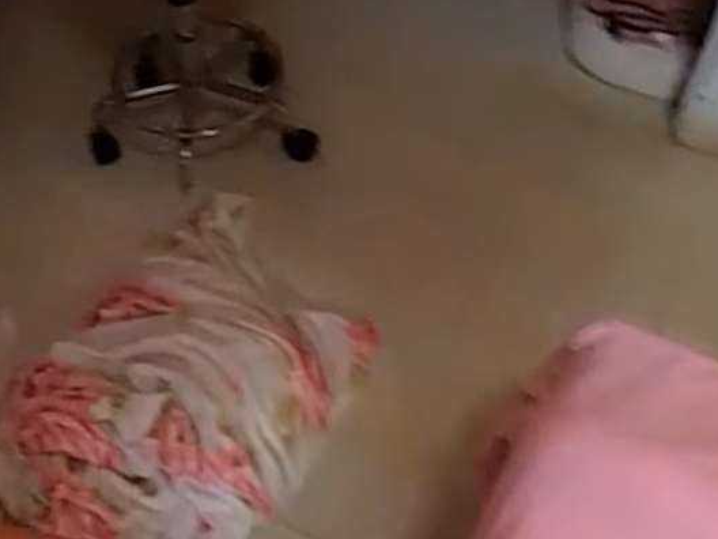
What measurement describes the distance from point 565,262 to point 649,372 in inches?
44.14

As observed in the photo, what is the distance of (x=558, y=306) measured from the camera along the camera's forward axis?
2121 mm

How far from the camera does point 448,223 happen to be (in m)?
2.213

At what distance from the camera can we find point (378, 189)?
2.212 meters

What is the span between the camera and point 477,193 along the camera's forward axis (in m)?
2.201

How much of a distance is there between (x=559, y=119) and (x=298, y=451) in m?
1.040

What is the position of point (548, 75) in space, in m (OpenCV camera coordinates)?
(0.397, -0.412, 2.077)

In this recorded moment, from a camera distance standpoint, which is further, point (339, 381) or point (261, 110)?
point (261, 110)

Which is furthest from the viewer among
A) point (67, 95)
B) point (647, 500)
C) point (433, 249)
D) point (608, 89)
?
point (433, 249)

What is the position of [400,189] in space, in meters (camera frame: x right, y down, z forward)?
(0.091, -0.183, 2.214)

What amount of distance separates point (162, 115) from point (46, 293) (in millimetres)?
411

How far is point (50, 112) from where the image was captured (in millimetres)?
1761

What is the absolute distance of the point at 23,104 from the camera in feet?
5.747

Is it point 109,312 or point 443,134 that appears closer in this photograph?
point 109,312

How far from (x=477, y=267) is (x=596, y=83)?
0.472 metres

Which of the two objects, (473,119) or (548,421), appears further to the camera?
(473,119)

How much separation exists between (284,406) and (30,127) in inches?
30.57

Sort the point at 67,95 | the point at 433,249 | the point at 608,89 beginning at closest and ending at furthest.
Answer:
the point at 67,95 < the point at 608,89 < the point at 433,249

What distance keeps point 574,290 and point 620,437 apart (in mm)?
1150

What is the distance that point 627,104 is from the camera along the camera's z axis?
78.91 inches

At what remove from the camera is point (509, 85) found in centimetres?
213.0

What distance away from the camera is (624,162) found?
2.043 metres

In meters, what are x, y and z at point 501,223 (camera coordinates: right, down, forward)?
(0.313, -0.104, 2.191)
